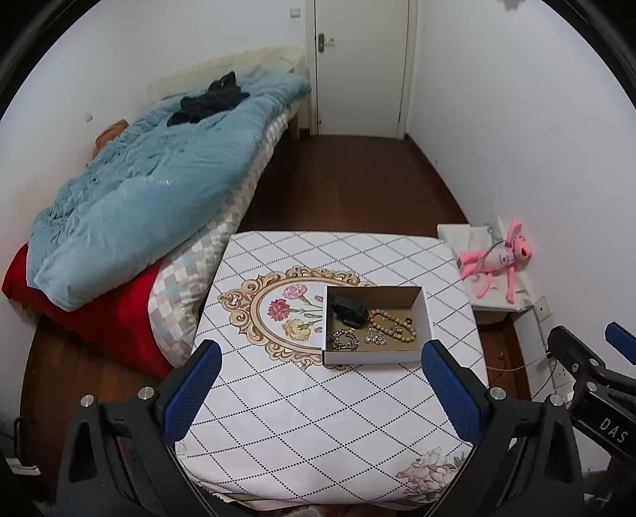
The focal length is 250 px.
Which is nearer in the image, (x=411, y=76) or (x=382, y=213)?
(x=382, y=213)

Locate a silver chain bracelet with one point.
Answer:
(344, 341)

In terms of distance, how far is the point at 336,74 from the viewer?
1631 millimetres

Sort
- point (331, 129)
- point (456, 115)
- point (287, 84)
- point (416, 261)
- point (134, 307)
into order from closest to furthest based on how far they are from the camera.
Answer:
point (134, 307) → point (416, 261) → point (456, 115) → point (287, 84) → point (331, 129)

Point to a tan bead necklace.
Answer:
(394, 324)

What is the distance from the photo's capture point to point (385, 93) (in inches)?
68.68

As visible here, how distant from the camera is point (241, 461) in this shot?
11.31 inches

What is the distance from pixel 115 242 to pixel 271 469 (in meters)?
0.523

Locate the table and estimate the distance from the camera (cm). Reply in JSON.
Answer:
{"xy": [318, 417], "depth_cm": 34.1}

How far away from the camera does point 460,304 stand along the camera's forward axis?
1.522 feet

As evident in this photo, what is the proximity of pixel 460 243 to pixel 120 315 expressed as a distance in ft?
3.894

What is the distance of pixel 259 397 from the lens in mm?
361

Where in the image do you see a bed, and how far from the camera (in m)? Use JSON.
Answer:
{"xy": [158, 198], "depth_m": 0.461}

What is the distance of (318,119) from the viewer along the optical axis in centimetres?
200.6

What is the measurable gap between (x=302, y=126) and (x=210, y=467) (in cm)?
247.7

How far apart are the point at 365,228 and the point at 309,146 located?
1165 mm

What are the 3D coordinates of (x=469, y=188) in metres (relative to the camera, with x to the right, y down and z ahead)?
(0.846, -0.461, 1.140)

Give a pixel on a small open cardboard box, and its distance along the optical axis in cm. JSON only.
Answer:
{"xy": [373, 355], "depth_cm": 35.7}

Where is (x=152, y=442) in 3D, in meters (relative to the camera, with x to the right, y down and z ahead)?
(-0.047, 0.048, 0.043)

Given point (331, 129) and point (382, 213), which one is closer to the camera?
point (382, 213)

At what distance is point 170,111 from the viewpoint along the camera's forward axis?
128.5 cm

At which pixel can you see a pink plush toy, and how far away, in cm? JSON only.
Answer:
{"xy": [501, 258], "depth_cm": 76.3}

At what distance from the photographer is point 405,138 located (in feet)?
6.897
